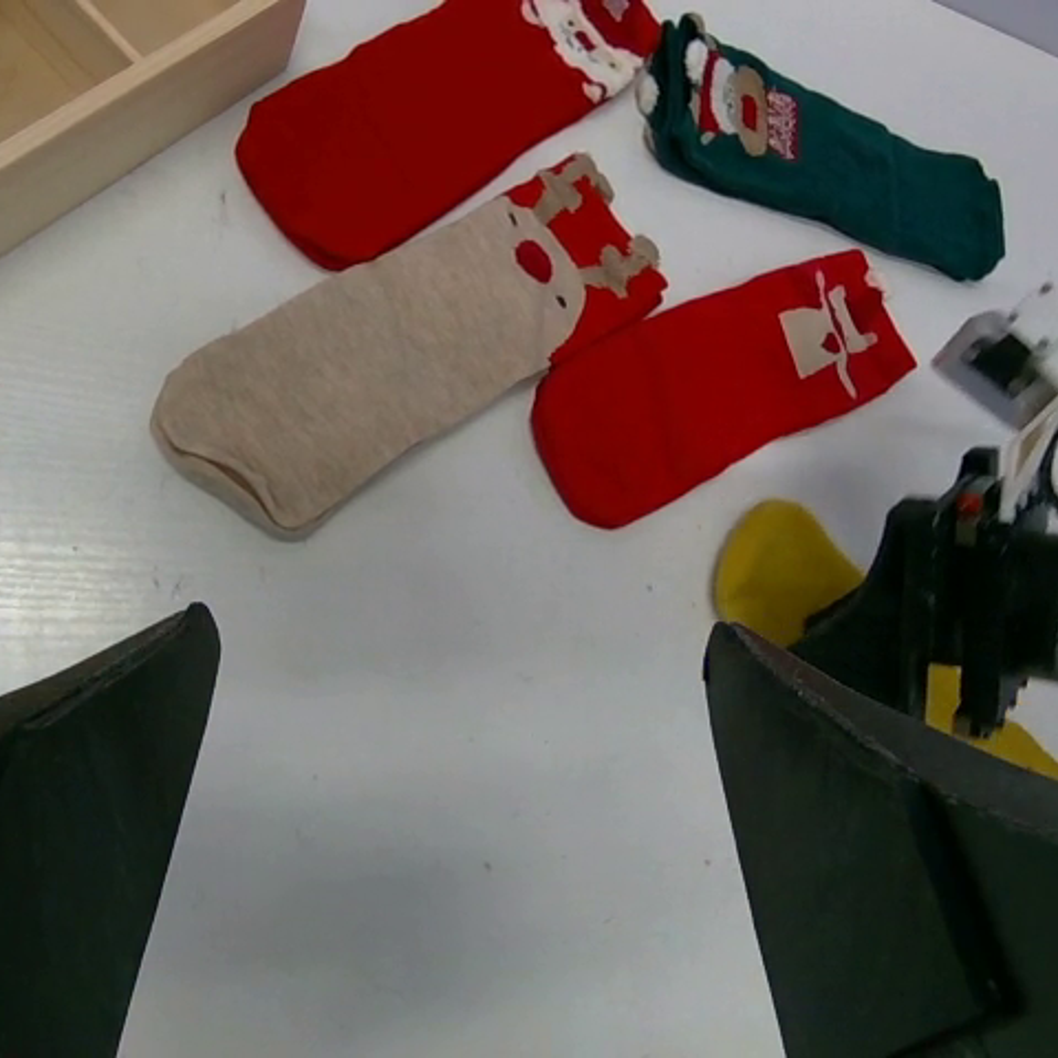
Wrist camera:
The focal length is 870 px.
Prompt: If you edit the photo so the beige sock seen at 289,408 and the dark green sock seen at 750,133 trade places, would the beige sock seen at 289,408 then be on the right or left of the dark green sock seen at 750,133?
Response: Right

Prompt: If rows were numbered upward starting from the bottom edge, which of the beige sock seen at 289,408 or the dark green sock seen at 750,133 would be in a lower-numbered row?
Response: The beige sock

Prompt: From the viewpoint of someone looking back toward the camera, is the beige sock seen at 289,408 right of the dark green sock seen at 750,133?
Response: Yes

